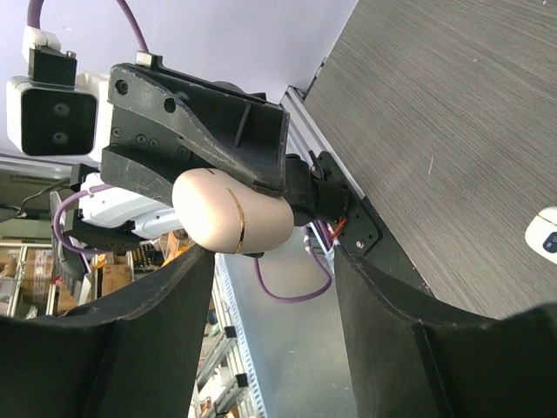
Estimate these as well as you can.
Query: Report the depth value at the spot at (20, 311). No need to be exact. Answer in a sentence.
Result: From the lens, the spot at (20, 311) is about 128in away.
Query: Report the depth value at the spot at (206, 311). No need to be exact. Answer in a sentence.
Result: From the lens, the spot at (206, 311) is about 5in away.
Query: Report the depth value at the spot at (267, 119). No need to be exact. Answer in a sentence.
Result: From the lens, the spot at (267, 119) is about 8in away.
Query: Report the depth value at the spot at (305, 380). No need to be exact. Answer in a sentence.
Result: From the lens, the spot at (305, 380) is about 23in away.
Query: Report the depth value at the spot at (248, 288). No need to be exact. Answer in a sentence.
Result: From the lens, the spot at (248, 288) is about 32in away.
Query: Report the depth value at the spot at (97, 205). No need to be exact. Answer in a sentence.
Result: From the lens, the spot at (97, 205) is about 16in away.
